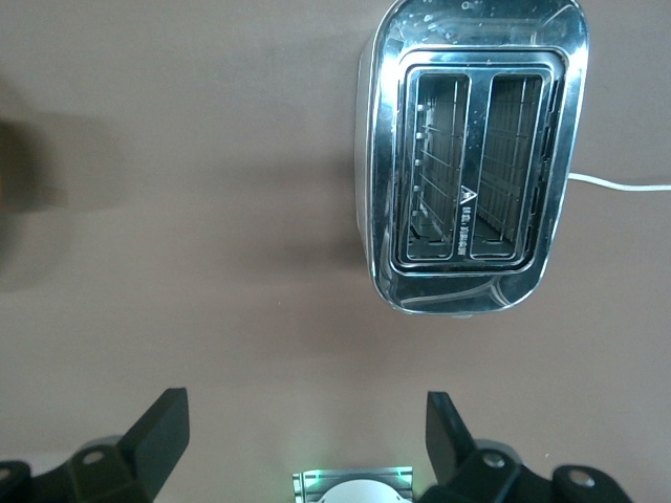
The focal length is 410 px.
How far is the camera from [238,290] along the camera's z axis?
0.538m

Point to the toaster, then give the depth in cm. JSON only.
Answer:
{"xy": [472, 157], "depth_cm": 30.4}

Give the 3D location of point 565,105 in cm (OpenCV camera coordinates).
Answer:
(16.3, -10.6, 28.9)

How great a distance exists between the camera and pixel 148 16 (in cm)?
42.2

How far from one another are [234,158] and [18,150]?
0.251 m

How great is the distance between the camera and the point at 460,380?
0.598 metres

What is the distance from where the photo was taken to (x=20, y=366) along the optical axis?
574 millimetres

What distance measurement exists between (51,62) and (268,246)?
30.9 cm

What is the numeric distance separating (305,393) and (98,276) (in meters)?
0.328

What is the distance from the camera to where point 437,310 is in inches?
13.65

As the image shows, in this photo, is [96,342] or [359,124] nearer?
[359,124]

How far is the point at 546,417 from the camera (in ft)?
2.055

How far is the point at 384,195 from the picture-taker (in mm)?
315

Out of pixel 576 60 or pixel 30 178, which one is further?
pixel 30 178

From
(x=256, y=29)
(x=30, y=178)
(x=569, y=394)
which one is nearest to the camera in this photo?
(x=256, y=29)

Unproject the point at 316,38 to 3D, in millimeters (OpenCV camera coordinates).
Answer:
(-24, -231, 433)

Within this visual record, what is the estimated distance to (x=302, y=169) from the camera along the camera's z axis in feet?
1.583

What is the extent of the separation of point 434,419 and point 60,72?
1.704ft
